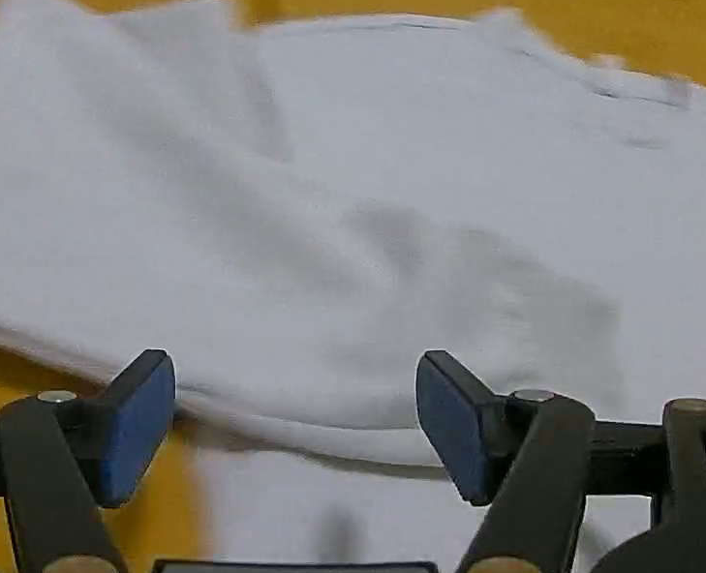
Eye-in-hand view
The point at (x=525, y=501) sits 3.1in from the camera.
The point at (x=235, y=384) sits 8.8in from the camera.
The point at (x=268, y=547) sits 7.9in from the camera.
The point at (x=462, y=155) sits 13.9in from the camera.
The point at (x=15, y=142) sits 10.1in from the camera.
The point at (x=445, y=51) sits 15.7in from the camera.
